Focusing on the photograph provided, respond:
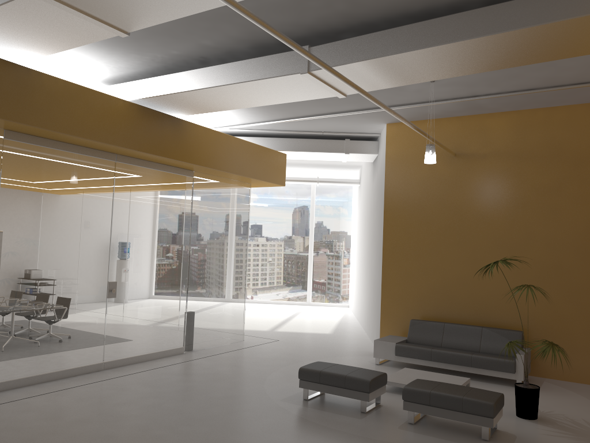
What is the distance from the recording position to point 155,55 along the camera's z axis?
7014 mm

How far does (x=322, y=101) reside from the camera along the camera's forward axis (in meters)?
8.85

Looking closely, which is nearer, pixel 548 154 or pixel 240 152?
pixel 548 154

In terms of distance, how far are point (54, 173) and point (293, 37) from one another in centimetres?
373

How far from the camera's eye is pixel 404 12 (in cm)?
547

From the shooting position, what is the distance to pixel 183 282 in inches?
359

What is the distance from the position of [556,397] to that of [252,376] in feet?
14.3

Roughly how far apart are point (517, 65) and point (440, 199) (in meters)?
4.03

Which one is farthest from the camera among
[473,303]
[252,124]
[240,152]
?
[252,124]

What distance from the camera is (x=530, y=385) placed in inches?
251

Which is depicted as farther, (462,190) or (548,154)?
(462,190)

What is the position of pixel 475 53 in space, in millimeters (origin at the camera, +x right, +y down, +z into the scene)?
(1894, -1766, 5374)

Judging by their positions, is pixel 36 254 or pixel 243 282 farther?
pixel 243 282

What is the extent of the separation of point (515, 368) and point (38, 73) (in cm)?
772

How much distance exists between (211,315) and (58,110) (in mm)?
4776

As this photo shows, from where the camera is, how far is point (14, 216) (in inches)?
258

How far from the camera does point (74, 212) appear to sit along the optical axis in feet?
23.9

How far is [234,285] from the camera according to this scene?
1033 cm

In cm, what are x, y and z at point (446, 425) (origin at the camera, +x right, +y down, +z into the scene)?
(173, 232, 582)

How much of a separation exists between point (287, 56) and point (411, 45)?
1556 mm

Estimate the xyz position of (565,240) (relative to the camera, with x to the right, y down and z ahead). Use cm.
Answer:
(442, 31, 835)

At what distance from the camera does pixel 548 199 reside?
8.52 metres

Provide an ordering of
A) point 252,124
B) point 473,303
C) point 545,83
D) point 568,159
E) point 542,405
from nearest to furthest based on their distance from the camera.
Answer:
point 542,405, point 545,83, point 568,159, point 473,303, point 252,124
